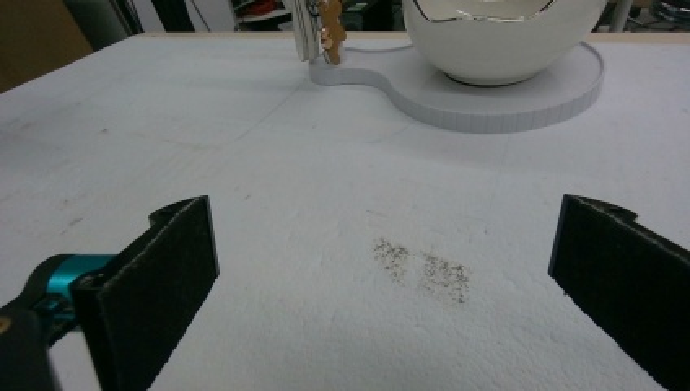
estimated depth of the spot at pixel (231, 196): 24.2 centimeters.
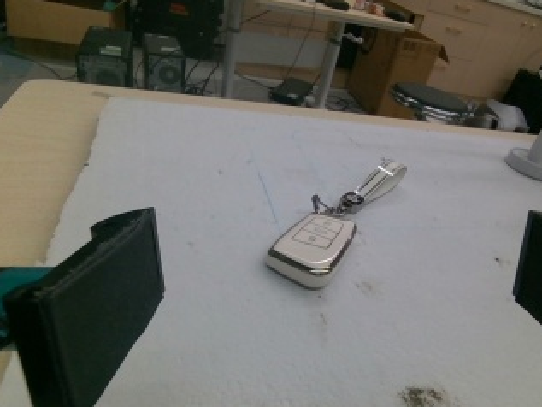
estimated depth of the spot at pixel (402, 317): 21.4 centimeters.
